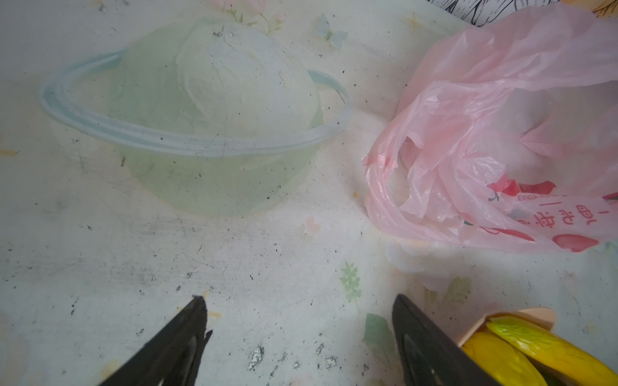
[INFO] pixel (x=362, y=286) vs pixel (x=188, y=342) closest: pixel (x=188, y=342)
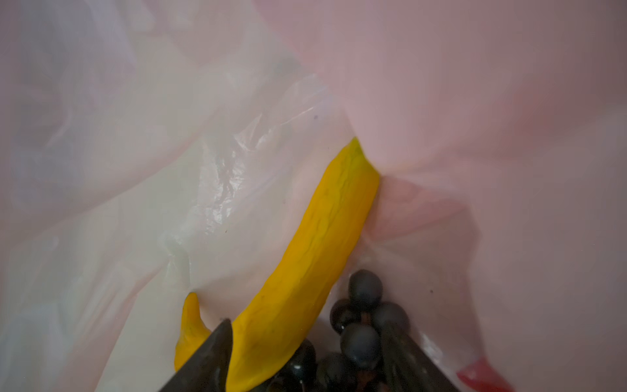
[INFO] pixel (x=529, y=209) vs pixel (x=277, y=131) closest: pixel (x=529, y=209)
